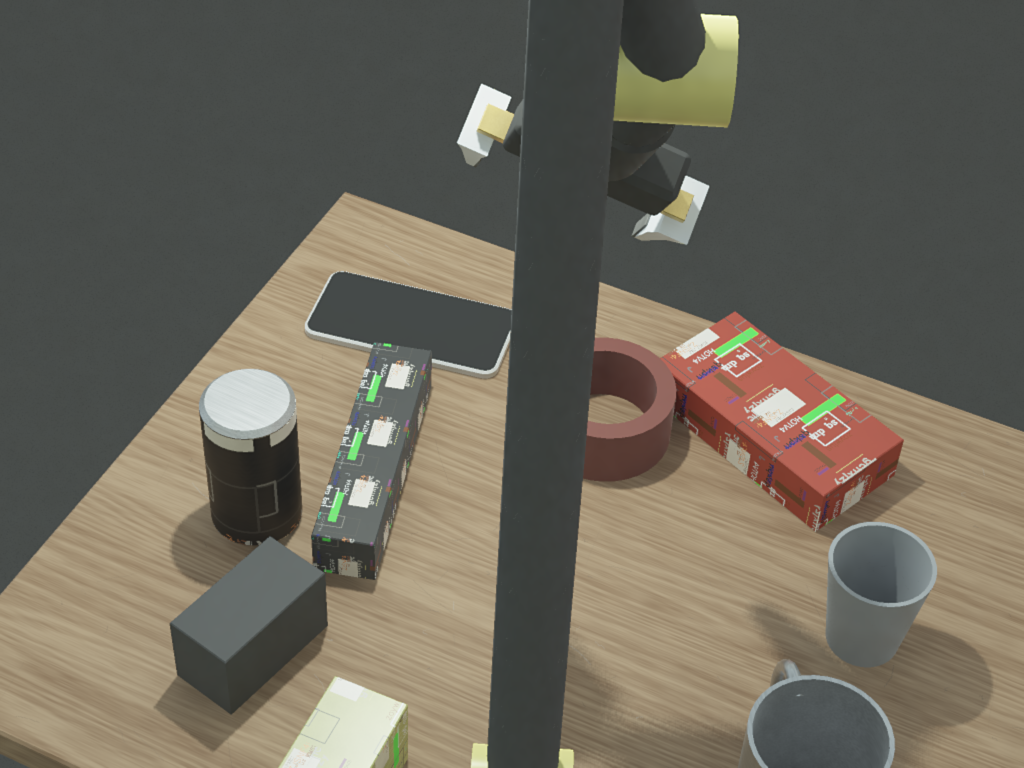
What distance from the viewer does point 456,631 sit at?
1.344 metres

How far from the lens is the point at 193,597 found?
4.448ft

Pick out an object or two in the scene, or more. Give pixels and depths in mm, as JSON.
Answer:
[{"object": "can", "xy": [251, 456], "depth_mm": 1316}, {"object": "mug", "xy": [815, 725], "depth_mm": 1234}]

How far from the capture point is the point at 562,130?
0.873 m

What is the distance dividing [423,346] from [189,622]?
34.8 cm

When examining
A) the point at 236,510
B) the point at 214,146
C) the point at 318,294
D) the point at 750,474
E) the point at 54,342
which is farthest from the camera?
the point at 214,146

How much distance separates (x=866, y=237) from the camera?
299.2 cm

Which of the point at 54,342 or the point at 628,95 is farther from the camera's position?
the point at 54,342

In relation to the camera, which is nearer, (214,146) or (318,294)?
(318,294)

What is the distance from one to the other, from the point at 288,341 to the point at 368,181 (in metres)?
1.532

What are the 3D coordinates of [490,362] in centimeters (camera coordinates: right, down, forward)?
(-1.7, -1.7, 151.6)

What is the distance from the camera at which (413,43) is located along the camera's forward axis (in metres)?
3.296

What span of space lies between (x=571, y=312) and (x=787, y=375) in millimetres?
573

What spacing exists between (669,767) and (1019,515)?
354mm

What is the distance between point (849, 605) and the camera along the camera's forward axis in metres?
1.285

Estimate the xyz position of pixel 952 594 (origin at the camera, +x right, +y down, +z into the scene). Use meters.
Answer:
(0.315, 0.151, 1.383)

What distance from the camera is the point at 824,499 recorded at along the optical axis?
139.3 cm

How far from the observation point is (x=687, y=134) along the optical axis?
3152 millimetres
